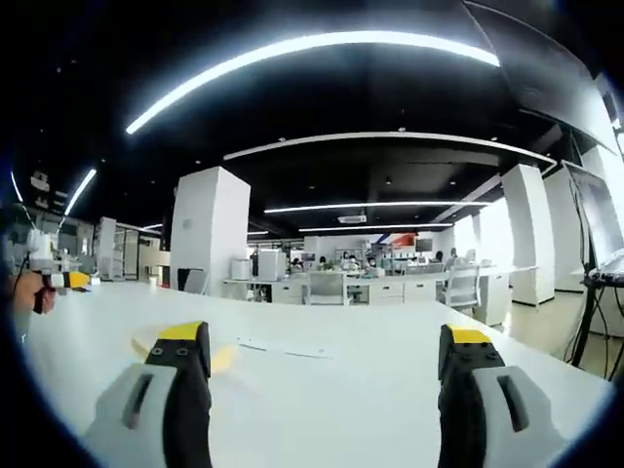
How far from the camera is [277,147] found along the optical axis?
305.8 cm

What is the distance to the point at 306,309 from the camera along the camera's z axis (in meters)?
0.968

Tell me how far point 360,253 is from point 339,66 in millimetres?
4325

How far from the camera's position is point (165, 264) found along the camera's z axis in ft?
10.137

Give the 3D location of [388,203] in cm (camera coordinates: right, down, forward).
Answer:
(168.6, -89.5, 505.9)

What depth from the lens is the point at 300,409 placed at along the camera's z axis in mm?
223

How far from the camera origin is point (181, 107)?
1806 millimetres

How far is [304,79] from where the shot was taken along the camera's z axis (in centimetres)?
179.1

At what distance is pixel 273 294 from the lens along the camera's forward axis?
2.480 meters

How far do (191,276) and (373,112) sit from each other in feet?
9.522

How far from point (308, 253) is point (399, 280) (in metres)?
3.398

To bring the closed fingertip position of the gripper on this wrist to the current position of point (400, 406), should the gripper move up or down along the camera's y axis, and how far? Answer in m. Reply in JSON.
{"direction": "down", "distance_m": 0.190}

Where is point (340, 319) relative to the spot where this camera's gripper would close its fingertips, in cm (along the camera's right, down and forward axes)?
(5.9, 26.5, 64.1)

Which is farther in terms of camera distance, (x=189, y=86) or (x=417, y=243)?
(x=417, y=243)

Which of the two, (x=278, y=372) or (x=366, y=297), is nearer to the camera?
(x=278, y=372)

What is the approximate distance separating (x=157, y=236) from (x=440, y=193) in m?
7.983

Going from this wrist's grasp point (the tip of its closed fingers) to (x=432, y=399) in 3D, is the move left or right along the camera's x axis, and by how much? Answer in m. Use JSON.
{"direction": "right", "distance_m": 0.155}

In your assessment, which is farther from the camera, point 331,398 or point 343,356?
point 343,356

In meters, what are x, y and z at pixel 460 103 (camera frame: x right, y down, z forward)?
(1.813, -1.769, 1.814)

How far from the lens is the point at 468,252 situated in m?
4.907

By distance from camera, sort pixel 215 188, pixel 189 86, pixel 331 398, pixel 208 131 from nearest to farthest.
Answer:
1. pixel 331 398
2. pixel 189 86
3. pixel 208 131
4. pixel 215 188

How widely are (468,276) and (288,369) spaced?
248.4 centimetres

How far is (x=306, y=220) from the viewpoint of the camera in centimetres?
547.7

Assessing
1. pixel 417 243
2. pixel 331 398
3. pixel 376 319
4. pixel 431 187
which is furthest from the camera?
pixel 417 243

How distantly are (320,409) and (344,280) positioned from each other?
204.1cm

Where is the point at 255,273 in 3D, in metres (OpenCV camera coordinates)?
(-0.989, 0.523, 2.906)

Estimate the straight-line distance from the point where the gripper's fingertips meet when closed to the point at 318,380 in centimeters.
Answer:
27.8
